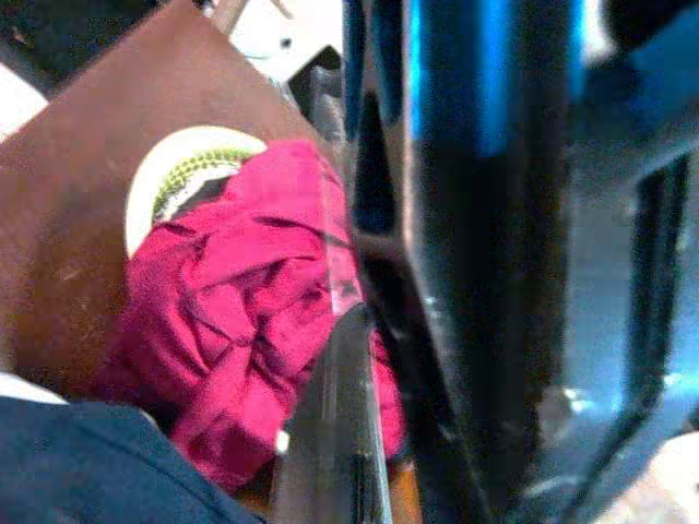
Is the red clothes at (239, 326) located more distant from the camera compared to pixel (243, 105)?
no

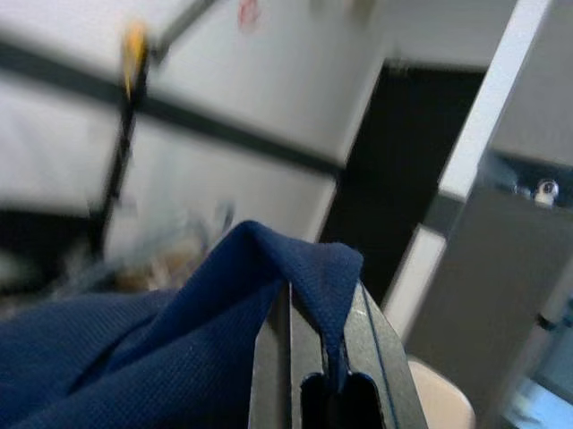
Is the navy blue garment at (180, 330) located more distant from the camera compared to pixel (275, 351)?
yes

